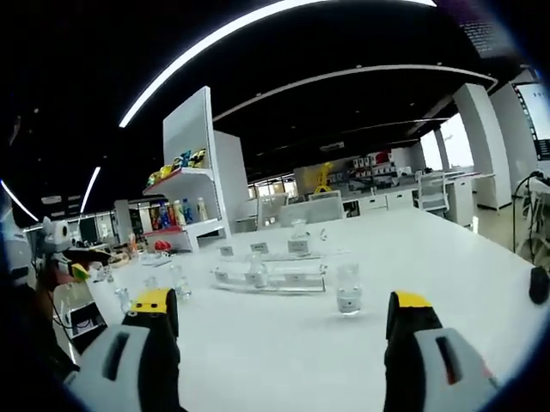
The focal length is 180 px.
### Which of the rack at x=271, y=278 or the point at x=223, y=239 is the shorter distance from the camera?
the rack at x=271, y=278

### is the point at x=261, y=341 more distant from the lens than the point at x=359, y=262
no

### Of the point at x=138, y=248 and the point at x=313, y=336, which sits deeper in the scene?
the point at x=138, y=248

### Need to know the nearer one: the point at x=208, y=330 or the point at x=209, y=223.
the point at x=208, y=330

